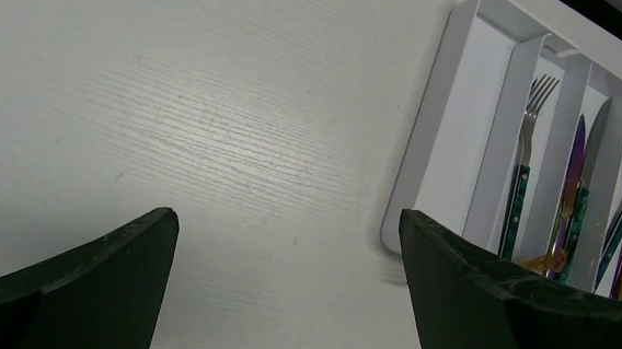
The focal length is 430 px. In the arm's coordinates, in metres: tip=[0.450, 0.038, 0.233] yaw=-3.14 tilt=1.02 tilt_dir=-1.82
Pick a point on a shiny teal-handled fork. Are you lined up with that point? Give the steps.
Shiny teal-handled fork: at (542, 89)
Spot straight below the gripper: (196, 211)
Error right in the image ≈ 0.371 m
Error up in the image ≈ 0.136 m
Image right, in the arm's axes = (cos(yaw), sin(yaw)) = (cos(-3.14), sin(-3.14)) = (-1.000, -0.002)
Image up, in the arm's axes = (-sin(yaw), cos(yaw)) = (0.002, -1.000)
Move = error right * image right + error up * image up = 0.371 * (-1.000, -0.002) + 0.136 * (0.002, -1.000) = (-0.371, -0.137) m
Goal = tip + move = (0.450, 0.038) + (-0.371, -0.137) = (0.079, -0.099) m
Distance to move = sqrt((-0.371)^2 + (-0.137)^2) = 0.395 m
Lined up (within 0.02 m)? 0.395 >= 0.02, so no
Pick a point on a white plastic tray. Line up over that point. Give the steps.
White plastic tray: at (455, 177)
Spot straight below the gripper: (196, 211)
Error right in the image ≈ 0.255 m
Error up in the image ≈ 0.035 m
Image right, in the arm's axes = (cos(yaw), sin(yaw)) = (cos(-3.14), sin(-3.14)) = (-1.000, -0.002)
Image up, in the arm's axes = (-sin(yaw), cos(yaw)) = (0.002, -1.000)
Move = error right * image right + error up * image up = 0.255 * (-1.000, -0.002) + 0.035 * (0.002, -1.000) = (-0.255, -0.036) m
Goal = tip + move = (0.450, 0.038) + (-0.255, -0.036) = (0.195, 0.002) m
Distance to move = sqrt((-0.255)^2 + (-0.036)^2) = 0.258 m
Lined up to begin with (within 0.02 m)? 0.258 >= 0.02, so no
